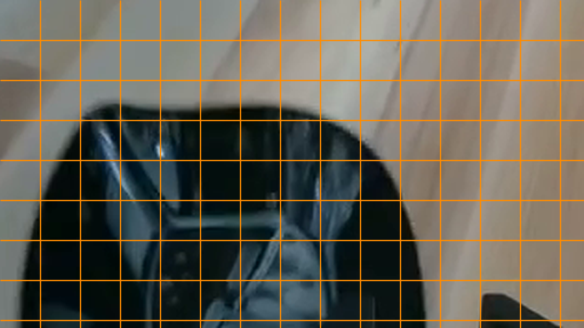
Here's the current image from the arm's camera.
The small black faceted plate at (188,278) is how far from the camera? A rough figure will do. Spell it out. Six inches.
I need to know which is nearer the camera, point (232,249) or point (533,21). Point (232,249).
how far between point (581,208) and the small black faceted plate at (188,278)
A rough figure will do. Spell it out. Four inches.
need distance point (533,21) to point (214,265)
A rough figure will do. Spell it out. Five inches.
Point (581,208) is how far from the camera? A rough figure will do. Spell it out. Six inches.
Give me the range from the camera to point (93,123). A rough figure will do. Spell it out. Six inches.
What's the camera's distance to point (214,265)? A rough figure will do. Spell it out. Six inches.
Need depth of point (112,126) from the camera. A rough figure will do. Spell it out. Six inches.
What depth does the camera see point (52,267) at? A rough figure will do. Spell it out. Six inches.
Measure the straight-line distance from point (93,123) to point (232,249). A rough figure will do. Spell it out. Two inches.
